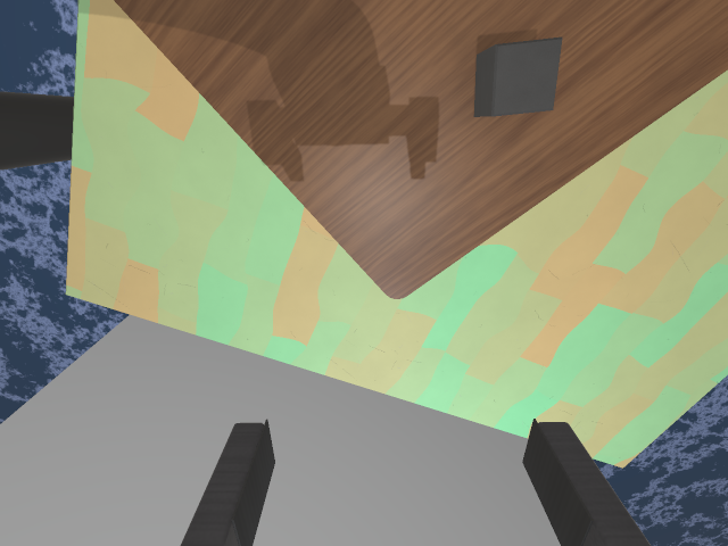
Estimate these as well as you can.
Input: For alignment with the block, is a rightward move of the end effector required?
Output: Yes
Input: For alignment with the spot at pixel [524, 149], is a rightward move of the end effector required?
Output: Yes
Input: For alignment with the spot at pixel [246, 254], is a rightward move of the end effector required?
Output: No
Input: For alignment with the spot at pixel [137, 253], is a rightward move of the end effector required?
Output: No
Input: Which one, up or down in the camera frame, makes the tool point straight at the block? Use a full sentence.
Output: Going by the hand-eye camera, the hand must shift toward the block up.
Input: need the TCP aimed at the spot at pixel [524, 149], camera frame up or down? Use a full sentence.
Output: As shown by the wrist cam, the gripper reaches the spot at pixel [524, 149] in aim by moving up.
